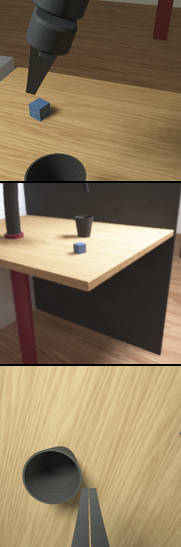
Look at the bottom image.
The cup at <52, 475> is at a depth of 30.8 cm.
For the spot at pixel <61, 389> versus the spot at pixel <41, 507>, closer to the camera is the spot at pixel <61, 389>.
The spot at pixel <116, 390> appears at a camera distance of 29.2 cm.
The spot at pixel <116, 518> is more remote from the camera than the spot at pixel <41, 423> by 6.1 cm.
For the spot at pixel <119, 494> versus the spot at pixel <55, 480>, closer to the camera is the spot at pixel <55, 480>.
